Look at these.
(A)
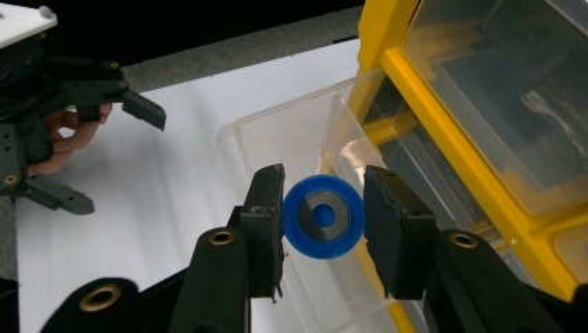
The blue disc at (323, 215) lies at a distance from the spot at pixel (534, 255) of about 10.8 centimeters.
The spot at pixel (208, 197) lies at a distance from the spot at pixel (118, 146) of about 13.6 centimeters.
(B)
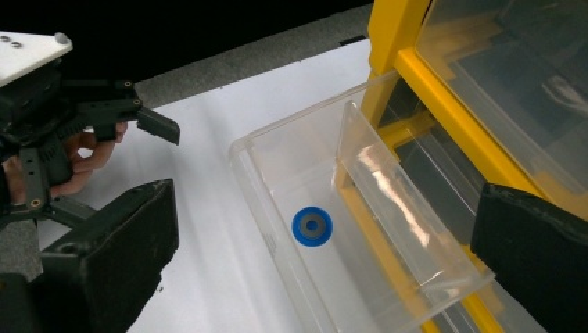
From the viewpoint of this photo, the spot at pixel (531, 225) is 6.8 centimeters away.
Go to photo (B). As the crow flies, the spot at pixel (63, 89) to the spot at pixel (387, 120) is 26.0 centimeters.
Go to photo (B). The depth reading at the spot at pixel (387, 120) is 23.3 centimeters.
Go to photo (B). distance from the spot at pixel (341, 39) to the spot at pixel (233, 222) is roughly 129.6 centimeters
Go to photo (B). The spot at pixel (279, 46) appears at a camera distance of 138.7 centimeters.
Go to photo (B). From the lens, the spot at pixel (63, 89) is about 24.1 centimeters away.
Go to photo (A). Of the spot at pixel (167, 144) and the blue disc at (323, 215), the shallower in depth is the blue disc at (323, 215).
